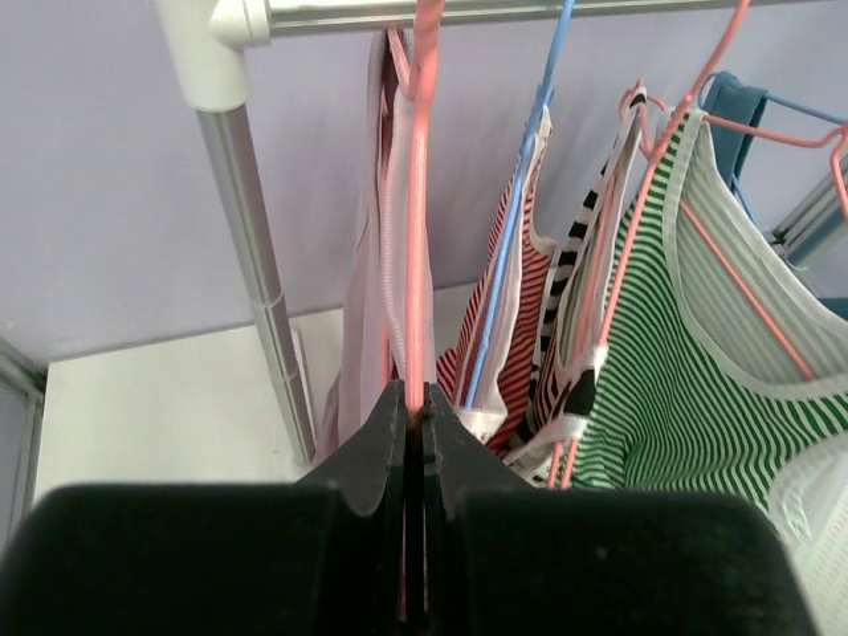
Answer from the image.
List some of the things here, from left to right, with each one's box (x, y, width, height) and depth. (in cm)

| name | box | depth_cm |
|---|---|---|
| metal clothes rack | [156, 0, 581, 464] | 17.9 |
| green striped shirt | [574, 110, 274, 401] | 46.6 |
| teal garment | [702, 72, 65, 115] | 46.5 |

